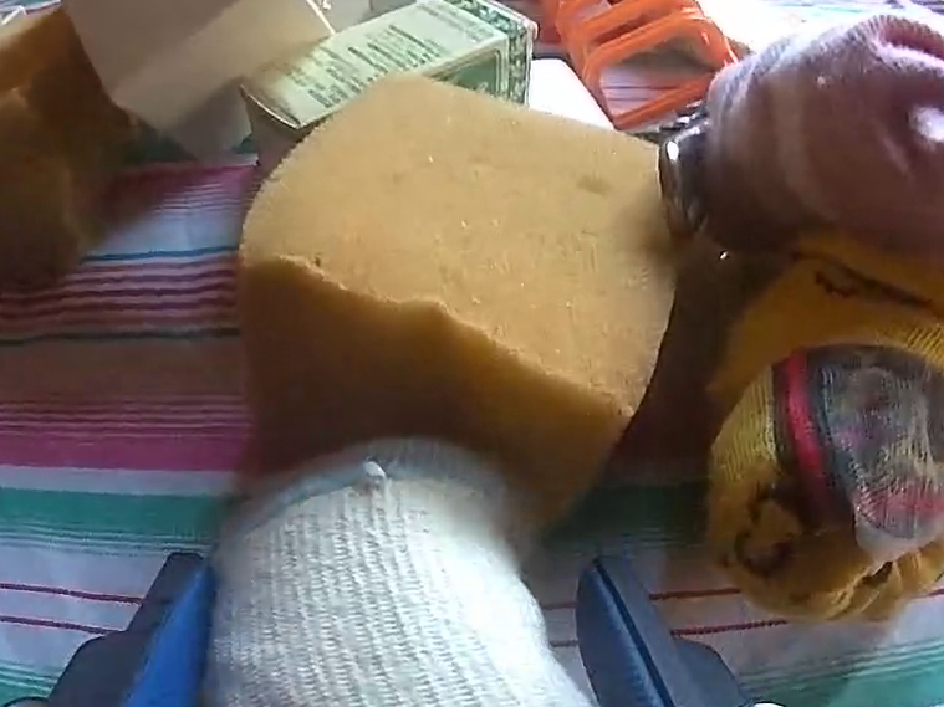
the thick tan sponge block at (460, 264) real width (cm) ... 7
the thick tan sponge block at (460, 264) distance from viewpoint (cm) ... 12
